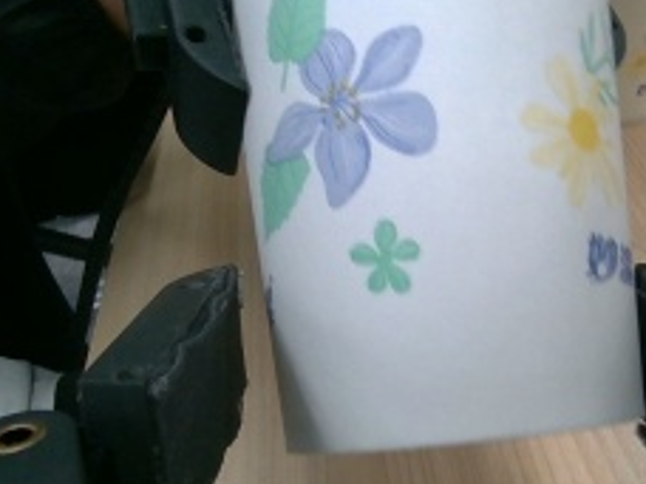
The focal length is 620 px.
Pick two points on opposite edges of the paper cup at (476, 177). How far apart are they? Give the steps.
Actual span ≈ 5.9 cm
Endpoints: (252, 198), (621, 164)
Span in the image = sqrt((621 - 252)^2 + (198 - 164)^2) = 371 px
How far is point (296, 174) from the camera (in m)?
0.093
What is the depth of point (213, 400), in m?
0.083
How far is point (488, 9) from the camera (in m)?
0.071
